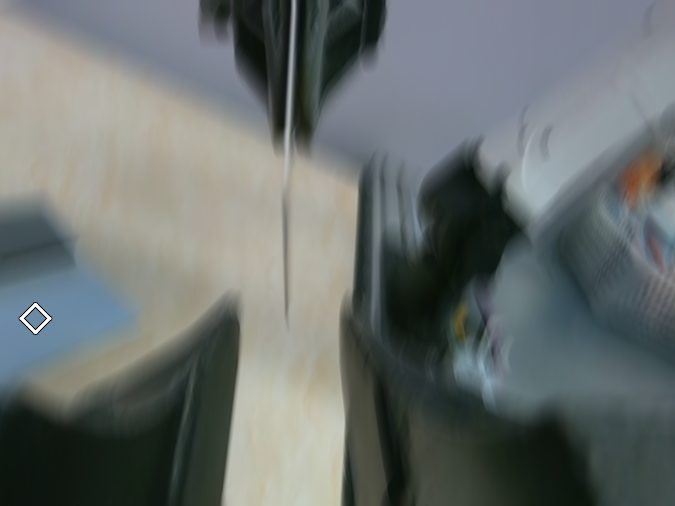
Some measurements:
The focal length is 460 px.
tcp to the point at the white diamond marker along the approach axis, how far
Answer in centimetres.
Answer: 6.7 centimetres
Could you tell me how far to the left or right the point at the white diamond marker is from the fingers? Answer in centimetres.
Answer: left 15.5 centimetres
